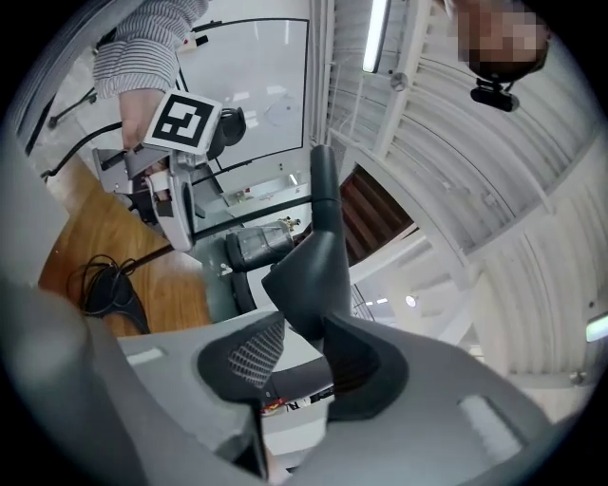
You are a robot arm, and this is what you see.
For this photo, is the surface at (291, 156) or the surface at (220, 251) closer to the camera?
A: the surface at (291, 156)
B: the surface at (220, 251)
B
Do you think the surface at (352, 155) or the surface at (291, 220) is closer to the camera?
A: the surface at (352, 155)
B: the surface at (291, 220)
A
If I'm looking through this camera, how far away is the surface at (217, 210)?
A: 1.7 meters
B: 1.1 meters
C: 2.7 meters
D: 4.1 meters
C
What's the camera depth reading for the surface at (256, 254)?
A: 1.2 meters
B: 2.2 meters
C: 0.6 meters
D: 4.1 meters
B
If I'm looking through this camera, how far away is the surface at (250, 250)?
A: 2.2 meters
B: 8.7 meters
C: 4.4 meters
A
